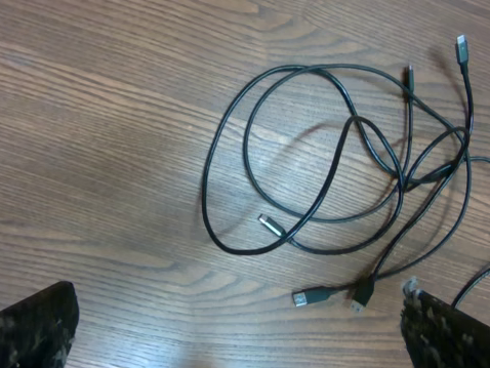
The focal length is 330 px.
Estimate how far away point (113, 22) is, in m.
0.335
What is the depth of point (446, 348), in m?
0.076
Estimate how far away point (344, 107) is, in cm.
37.0
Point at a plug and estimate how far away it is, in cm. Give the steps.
Position in the image: (363, 292)
Opposite edges: (357, 312), (368, 278)
Size in the image = sqrt((368 - 357)^2 + (312 - 278)^2) = 36 px
Physical size: about 3.9 cm
Depth = focal length * physical size / size in the image = 330 * 3.9 / 36 = 35.8 cm
